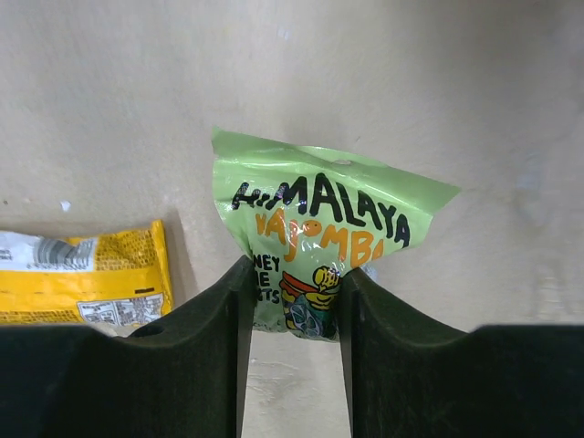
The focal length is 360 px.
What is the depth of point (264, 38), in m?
0.18
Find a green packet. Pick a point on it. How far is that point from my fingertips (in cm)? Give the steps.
Where the fingertips would meet: pixel (295, 261), depth ≈ 15.0 cm
Green packet: pixel (311, 212), depth ≈ 12.4 cm
Forward = object depth - fingertip depth = 12.4 - 15.0 = -2.6 cm
Right of the fingertips ≈ 0.6 cm
Down from the fingertips ≈ -2.0 cm
Distance = √(forward² + right² + down²) = √((-2.6)² + 0.6² + (-2.0)²) = 3.3 cm
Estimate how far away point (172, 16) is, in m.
0.18
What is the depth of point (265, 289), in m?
0.13
